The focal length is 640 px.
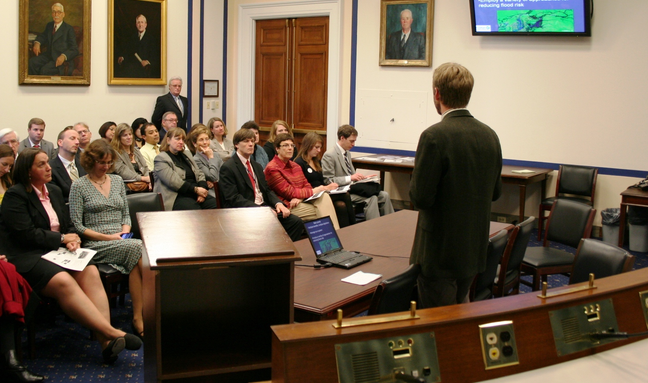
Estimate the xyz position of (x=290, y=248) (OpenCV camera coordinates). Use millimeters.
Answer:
(-102, 172, 1939)

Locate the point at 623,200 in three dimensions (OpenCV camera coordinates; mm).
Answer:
(2891, 89, 6217)

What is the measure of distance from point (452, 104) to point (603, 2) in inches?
191

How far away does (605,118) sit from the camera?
6.74 metres

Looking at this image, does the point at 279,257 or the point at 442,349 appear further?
the point at 279,257

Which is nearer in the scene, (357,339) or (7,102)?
(357,339)

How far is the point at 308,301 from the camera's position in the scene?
275 centimetres

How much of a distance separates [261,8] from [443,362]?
8123mm

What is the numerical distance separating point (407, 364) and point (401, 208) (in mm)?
6861

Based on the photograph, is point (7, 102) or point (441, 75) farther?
point (7, 102)

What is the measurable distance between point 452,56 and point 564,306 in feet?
20.5

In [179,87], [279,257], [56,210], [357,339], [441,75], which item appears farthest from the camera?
[179,87]

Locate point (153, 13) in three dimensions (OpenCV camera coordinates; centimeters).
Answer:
(-221, -231, 820)

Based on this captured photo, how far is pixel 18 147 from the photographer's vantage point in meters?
5.98

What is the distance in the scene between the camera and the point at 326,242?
3.45 meters

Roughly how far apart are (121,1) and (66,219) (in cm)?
468

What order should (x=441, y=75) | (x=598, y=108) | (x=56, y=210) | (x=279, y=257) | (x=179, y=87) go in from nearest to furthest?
(x=279, y=257)
(x=441, y=75)
(x=56, y=210)
(x=598, y=108)
(x=179, y=87)

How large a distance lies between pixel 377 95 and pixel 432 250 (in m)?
5.59

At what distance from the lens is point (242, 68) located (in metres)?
9.24

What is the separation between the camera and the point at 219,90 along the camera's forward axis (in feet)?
30.3

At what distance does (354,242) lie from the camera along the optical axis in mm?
3882

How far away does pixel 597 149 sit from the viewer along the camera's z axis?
683cm

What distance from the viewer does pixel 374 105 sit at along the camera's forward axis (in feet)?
26.6
